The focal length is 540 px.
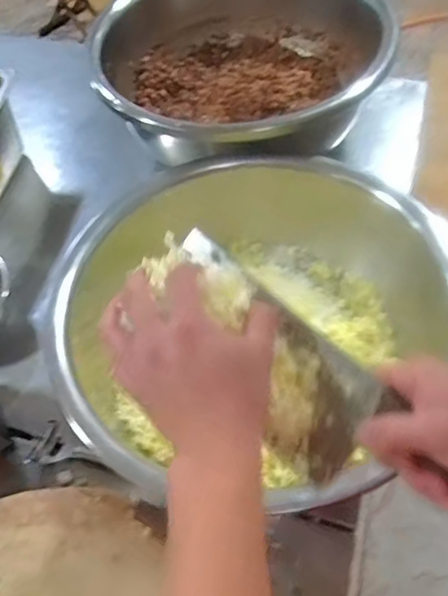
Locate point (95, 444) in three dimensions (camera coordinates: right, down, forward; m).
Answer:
(-0.121, 0.139, 0.515)

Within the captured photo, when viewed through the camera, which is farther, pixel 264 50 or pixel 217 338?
pixel 264 50

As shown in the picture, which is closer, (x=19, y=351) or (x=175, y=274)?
(x=175, y=274)

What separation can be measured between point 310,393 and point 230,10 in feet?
2.68

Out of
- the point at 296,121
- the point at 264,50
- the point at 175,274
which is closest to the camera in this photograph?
the point at 175,274

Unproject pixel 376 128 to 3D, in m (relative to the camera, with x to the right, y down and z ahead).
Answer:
(0.264, -0.294, 0.933)

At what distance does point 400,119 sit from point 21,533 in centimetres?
87.7

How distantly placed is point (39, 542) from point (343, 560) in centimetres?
30.2

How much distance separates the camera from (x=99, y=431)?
0.52 meters

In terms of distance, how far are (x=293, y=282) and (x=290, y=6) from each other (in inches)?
20.00

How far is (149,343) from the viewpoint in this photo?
0.37 meters

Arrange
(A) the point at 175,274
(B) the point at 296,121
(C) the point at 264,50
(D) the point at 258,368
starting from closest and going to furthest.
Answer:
(D) the point at 258,368, (A) the point at 175,274, (B) the point at 296,121, (C) the point at 264,50

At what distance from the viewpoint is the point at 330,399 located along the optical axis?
39.1 cm

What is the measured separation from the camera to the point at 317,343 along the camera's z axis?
402mm

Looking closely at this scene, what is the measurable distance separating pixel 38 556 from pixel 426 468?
365 millimetres

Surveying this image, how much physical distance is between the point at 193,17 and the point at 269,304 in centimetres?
79.7

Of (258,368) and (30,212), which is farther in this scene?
(30,212)

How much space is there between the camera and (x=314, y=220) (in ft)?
2.47

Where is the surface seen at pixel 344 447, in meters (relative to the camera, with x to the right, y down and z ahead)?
(0.086, 0.107, 0.388)

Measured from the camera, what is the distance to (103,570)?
503 mm

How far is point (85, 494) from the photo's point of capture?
533 mm

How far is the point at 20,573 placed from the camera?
50.4 centimetres

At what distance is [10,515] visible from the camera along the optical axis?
0.54 m
